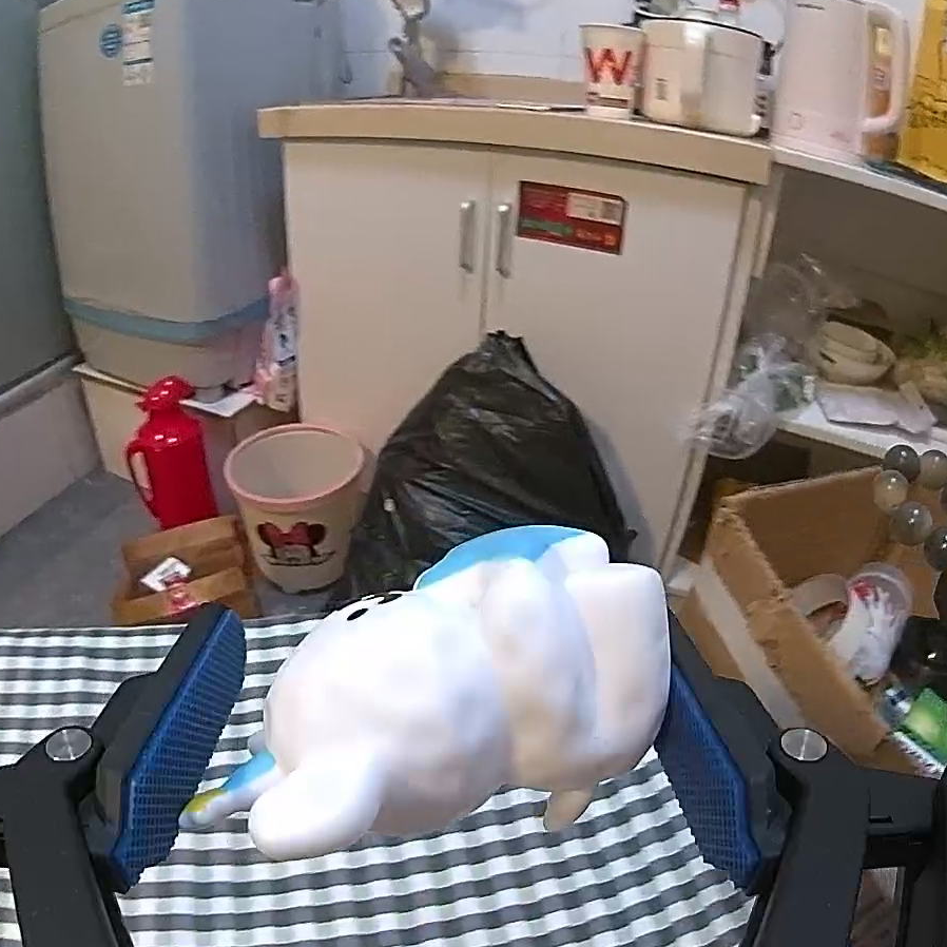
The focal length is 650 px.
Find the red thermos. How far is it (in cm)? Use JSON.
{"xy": [165, 462], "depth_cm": 104.0}
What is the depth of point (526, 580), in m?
0.089
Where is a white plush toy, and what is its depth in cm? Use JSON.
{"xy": [481, 693], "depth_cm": 8.2}
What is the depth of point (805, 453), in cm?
112.9
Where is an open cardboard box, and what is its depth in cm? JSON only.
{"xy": [775, 630], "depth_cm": 30.1}
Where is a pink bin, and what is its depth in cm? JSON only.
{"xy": [302, 504], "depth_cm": 100.5}
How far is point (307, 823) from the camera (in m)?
0.069
